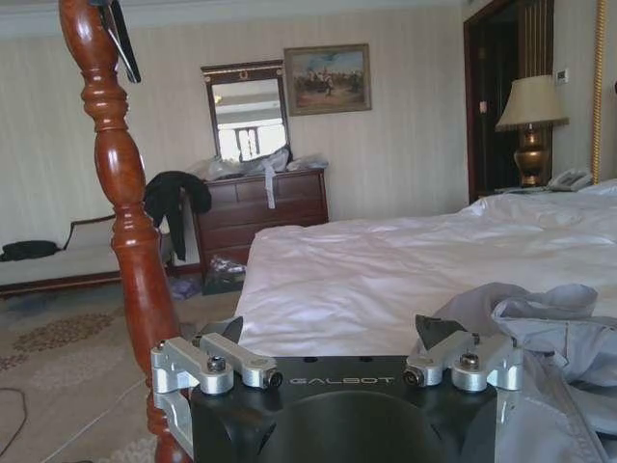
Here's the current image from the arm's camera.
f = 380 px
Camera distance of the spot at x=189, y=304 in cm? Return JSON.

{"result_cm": 286}

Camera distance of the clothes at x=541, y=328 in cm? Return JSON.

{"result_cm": 42}

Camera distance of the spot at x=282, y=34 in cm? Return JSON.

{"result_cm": 355}

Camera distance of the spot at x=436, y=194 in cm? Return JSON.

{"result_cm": 398}

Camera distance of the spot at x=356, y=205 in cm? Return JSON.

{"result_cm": 390}

